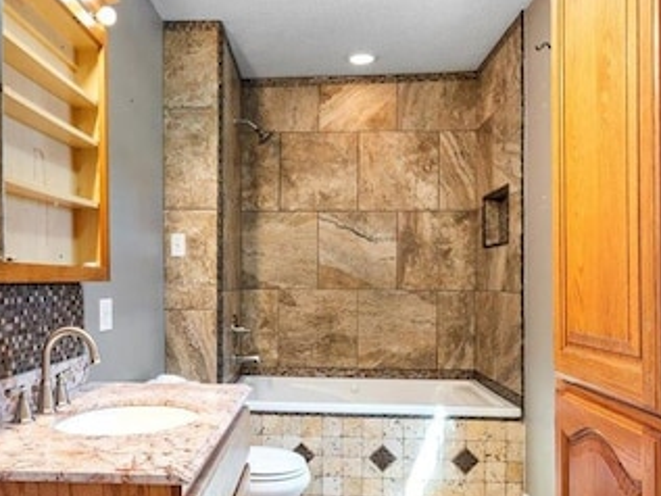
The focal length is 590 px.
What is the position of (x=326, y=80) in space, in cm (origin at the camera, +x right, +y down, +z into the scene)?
(-5, -109, 396)

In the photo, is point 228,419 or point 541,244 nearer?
point 228,419

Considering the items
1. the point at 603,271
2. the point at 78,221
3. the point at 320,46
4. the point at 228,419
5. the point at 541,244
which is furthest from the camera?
the point at 320,46

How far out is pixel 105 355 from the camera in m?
2.10

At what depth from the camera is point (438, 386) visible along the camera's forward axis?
12.4 ft

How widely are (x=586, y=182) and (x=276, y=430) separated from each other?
2184mm

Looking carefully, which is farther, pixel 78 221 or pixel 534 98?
pixel 534 98

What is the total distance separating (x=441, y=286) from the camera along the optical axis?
3900 millimetres

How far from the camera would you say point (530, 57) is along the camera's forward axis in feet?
9.83

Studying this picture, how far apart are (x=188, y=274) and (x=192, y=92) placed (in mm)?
936

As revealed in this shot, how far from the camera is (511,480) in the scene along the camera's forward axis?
2953 millimetres

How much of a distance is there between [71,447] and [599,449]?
105 cm

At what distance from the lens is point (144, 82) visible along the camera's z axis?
2.71m

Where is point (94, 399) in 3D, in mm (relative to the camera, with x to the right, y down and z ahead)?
(-690, 442, 1626)

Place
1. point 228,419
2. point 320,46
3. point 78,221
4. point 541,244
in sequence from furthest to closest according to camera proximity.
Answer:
point 320,46
point 541,244
point 78,221
point 228,419

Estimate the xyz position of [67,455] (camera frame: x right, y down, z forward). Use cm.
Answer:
(-50, 39, 105)

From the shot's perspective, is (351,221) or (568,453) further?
(351,221)

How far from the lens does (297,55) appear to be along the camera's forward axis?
3.57 m

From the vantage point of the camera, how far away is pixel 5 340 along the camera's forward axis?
4.61ft

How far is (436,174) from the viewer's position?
3.92m

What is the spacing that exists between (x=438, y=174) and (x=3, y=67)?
9.69 ft

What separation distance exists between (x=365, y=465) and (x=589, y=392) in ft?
6.38

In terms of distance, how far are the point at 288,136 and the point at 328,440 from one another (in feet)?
6.62
